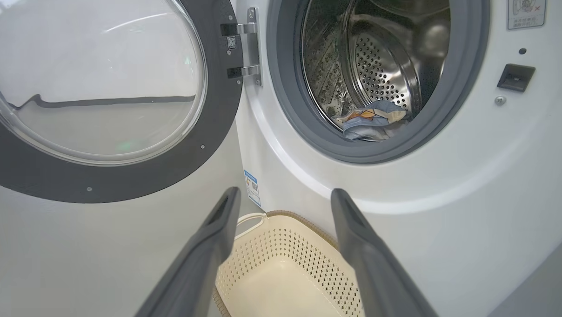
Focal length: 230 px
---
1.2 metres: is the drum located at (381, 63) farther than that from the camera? No.
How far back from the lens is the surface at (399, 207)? Around 0.324 metres.
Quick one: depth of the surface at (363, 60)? Around 0.607 metres.
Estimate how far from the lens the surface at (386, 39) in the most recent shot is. Around 0.559 metres.
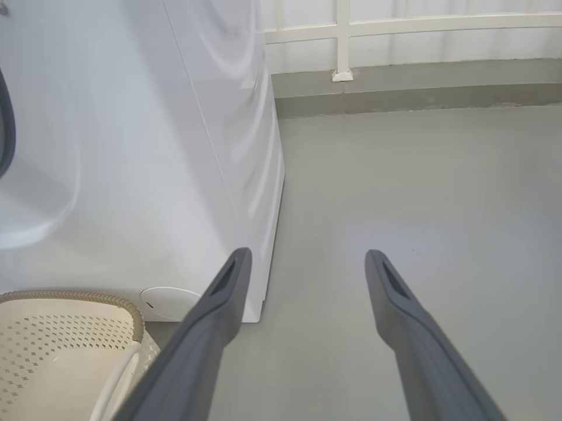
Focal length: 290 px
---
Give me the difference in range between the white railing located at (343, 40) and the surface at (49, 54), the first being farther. Around 0.657 metres.
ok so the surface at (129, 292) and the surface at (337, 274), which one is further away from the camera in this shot The surface at (337, 274).
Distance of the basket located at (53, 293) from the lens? Around 0.399 metres.
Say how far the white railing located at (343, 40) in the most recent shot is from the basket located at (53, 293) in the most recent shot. Around 0.926 metres.
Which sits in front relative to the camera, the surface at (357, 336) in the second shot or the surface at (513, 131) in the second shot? The surface at (357, 336) in the second shot.
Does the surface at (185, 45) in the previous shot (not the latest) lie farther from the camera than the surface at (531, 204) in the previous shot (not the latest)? Yes.
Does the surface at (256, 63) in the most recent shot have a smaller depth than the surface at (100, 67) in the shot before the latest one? No.
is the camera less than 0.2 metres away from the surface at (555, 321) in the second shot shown No.
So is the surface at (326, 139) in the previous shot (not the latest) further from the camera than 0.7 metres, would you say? No.
